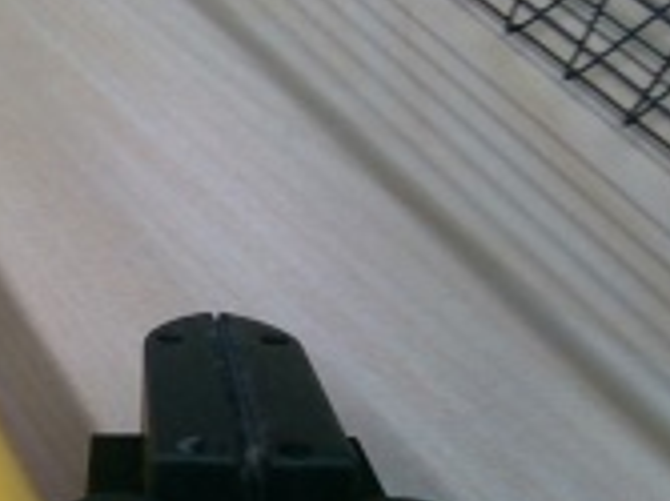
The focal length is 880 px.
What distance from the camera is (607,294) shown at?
0.469ft

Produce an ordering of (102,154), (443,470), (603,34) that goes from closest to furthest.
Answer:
(443,470), (102,154), (603,34)

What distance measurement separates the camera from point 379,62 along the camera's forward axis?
16.1cm

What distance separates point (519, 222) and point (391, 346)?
3.0 cm

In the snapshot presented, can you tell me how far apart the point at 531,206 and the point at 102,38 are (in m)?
0.080

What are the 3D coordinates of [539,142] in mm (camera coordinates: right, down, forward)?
(32, -17, 155)

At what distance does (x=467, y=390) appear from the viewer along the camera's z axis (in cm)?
13.3

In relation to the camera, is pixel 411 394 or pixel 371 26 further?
pixel 371 26

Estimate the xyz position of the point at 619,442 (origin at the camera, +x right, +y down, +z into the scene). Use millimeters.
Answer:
(38, 27, 132)

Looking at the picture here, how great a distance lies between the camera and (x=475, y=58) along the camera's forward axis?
16.3 cm

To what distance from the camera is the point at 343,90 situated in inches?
6.20

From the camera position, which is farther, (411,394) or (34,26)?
(34,26)

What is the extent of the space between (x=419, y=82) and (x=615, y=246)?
1.65 inches

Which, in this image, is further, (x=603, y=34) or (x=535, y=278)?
(x=603, y=34)

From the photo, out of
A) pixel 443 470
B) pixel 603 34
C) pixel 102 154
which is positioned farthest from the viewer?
pixel 603 34

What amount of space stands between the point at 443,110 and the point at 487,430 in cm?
5.6

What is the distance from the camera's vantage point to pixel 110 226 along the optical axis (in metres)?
0.140

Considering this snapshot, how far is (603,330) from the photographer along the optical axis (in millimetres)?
140

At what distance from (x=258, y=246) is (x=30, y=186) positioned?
40mm

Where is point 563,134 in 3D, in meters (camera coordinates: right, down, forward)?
(0.036, -0.019, 0.157)

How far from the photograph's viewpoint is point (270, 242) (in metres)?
0.142

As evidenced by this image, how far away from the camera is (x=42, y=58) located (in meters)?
0.155

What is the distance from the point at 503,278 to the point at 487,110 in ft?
0.103
